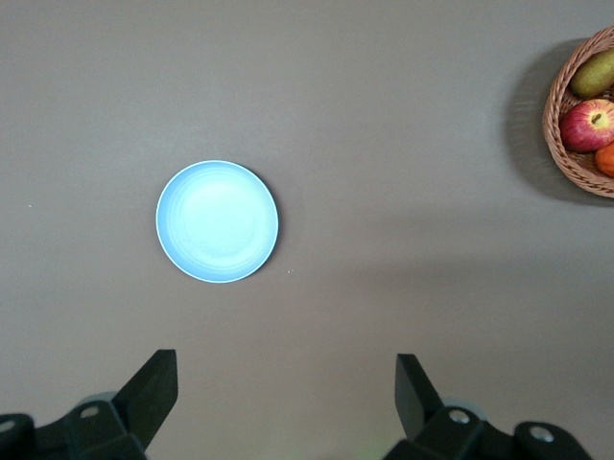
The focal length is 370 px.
Input: Versus the blue plate seen at (216, 215), is the brownish-green fruit seen at (593, 77) further right or further left in the image?
Output: Right
Input: Is the blue plate seen at (216, 215) less than 10 centimetres in width? Reply YES or NO.
Output: NO
Input: Considering only the image's vertical axis, to reach the blue plate seen at (216, 215), which way does the apple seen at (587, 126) need to move?
Output: Down
Input: Down or up in the picture: which way must the brownish-green fruit seen at (593, 77) go to end up at the blue plate seen at (216, 215)?
Output: Down
Input: in this photo, which way does the blue plate seen at (216, 215) have to slide to end up at the apple: right or left?
Output: Right
